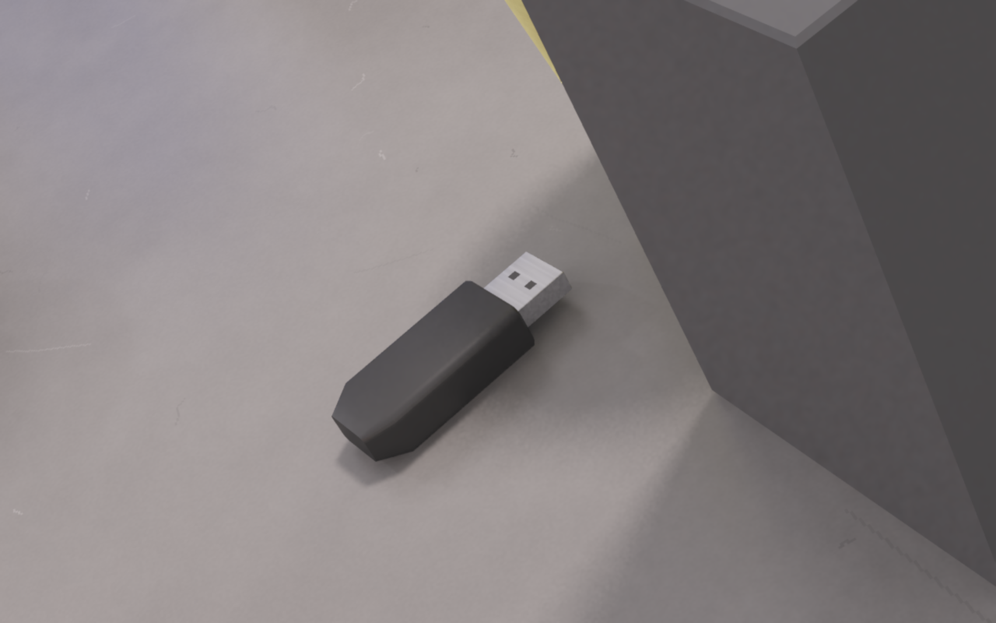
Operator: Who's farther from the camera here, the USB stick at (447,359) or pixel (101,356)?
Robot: pixel (101,356)
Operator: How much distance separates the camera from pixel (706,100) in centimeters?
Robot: ~23.2 centimetres
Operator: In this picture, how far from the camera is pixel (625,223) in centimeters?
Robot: ~35.6 centimetres
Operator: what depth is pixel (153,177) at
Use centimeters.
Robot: ~44.3 centimetres
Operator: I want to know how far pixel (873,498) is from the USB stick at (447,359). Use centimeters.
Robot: ~8.5 centimetres
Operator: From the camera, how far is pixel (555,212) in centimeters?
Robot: ~36.8 centimetres
